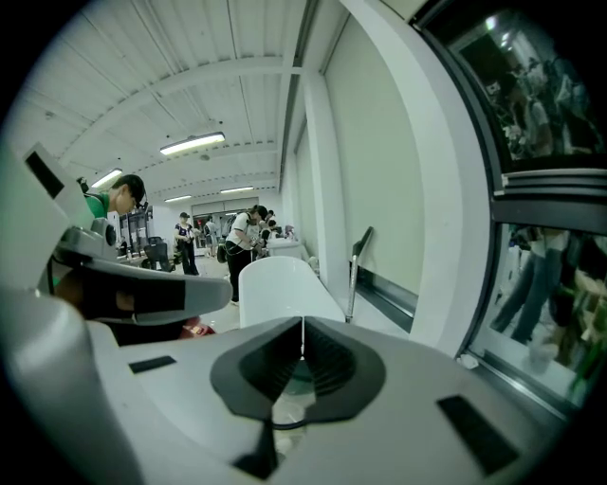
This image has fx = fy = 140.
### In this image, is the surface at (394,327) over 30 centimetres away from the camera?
Yes.

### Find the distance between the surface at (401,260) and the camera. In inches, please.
Around 22 inches.

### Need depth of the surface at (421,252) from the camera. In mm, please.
457 millimetres from the camera.

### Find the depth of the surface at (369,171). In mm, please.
Around 720 millimetres.

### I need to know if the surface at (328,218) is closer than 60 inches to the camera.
Yes.

